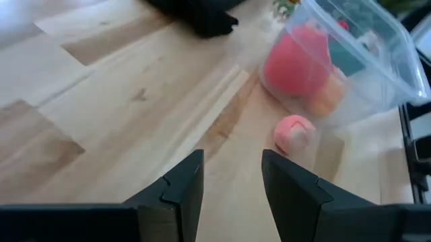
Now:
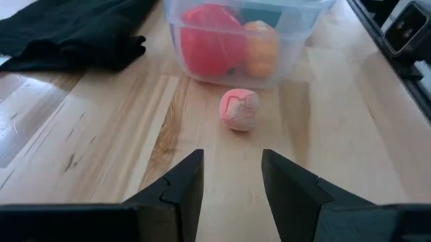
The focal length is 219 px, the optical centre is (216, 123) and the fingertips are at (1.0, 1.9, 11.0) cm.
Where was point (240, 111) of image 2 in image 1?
[298, 138]
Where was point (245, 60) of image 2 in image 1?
[315, 96]
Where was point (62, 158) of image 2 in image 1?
[134, 87]
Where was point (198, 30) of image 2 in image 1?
[299, 47]
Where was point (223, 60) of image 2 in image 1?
[301, 86]
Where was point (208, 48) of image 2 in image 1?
[296, 67]
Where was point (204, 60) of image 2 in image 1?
[285, 75]
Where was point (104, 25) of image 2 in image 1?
out of view
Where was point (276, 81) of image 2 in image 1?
[324, 126]
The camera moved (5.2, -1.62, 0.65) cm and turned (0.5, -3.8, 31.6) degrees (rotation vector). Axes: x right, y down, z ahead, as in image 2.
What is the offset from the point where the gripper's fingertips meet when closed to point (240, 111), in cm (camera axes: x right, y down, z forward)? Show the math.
Match in image 1: (298, 138)
Lens distortion: small
With the camera's turn undone = (298, 138) rotated by (-0.5, 3.8, -31.6) degrees = (310, 90)
Parallax in x = 310 - 240 = 70 px
Pixels from centre = 310 - 216 = 94 px
Depth = (focal length * move right - pixels from centre * move ahead) / parallax = (219 * 5.2 - 94 * 0.65) / 70 = (1138.8 - 61.1) / 70 = 1077.7 / 70 = 15.4 cm
Right of the camera = (x - centre x) * depth / focal length = (240 - 216) * 15.4 / 219 = 1.7 cm
Down from the camera = (y - centre y) * depth / focal length = (111 - 123) * 15.4 / 219 = -0.8 cm
Offset = (right, down, depth) - fingertips = (1.7, -0.8, 15.4) - (1.0, 1.9, 11.0) = (0.7, -2.7, 4.4) cm
Between the fingers? no
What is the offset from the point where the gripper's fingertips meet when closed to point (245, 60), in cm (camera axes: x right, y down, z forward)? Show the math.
Match in image 1: (315, 96)
Lens distortion: small
With the camera's turn undone = (315, 96) rotated by (-0.5, 3.8, -31.6) degrees = (303, 44)
Parallax in x = 303 - 245 = 58 px
Pixels from centre = 303 - 216 = 87 px
Depth = (focal length * move right - pixels from centre * move ahead) / parallax = (219 * 5.2 - 87 * 0.65) / 58 = (1138.8 - 56.55) / 58 = 1082.25 / 58 = 18.7 cm
Right of the camera = (x - centre x) * depth / focal length = (245 - 216) * 18.7 / 219 = 2.5 cm
Down from the camera = (y - centre y) * depth / focal length = (60 - 123) * 18.7 / 219 = -5.4 cm
Offset = (right, down, depth) - fingertips = (2.5, -5.4, 18.7) - (1.0, 1.9, 11.0) = (1.5, -7.3, 7.7) cm
Between the fingers? no
